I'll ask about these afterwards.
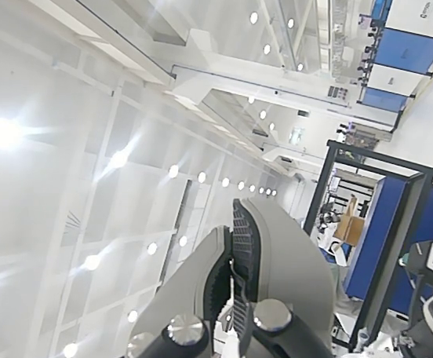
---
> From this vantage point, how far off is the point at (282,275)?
0.10 m
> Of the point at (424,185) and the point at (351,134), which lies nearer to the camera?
the point at (424,185)
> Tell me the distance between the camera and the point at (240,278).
0.11 m
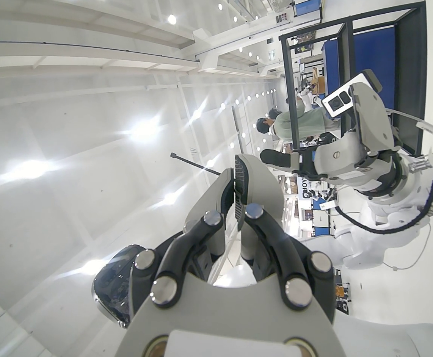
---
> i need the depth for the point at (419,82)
0.81 m
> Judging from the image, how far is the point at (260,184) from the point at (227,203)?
0.02 m
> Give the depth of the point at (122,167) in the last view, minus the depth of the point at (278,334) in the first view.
3.83 m
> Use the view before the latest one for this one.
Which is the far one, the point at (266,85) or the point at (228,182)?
the point at (228,182)
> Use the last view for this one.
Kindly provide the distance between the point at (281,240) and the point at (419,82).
1.40 m
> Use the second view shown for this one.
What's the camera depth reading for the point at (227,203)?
0.11 m
